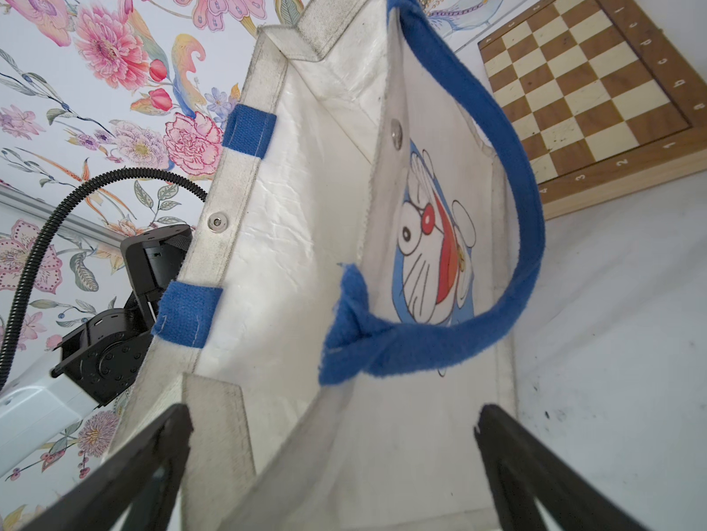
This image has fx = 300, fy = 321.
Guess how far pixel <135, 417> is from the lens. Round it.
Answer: 17 cm.
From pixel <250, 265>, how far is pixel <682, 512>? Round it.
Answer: 30 cm.
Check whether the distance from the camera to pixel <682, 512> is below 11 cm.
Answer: No.
